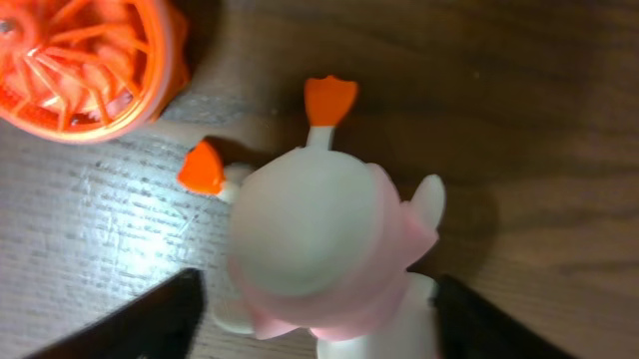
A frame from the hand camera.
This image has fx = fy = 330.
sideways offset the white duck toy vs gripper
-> 0.3 centimeters right
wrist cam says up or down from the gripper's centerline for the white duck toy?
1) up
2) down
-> 1
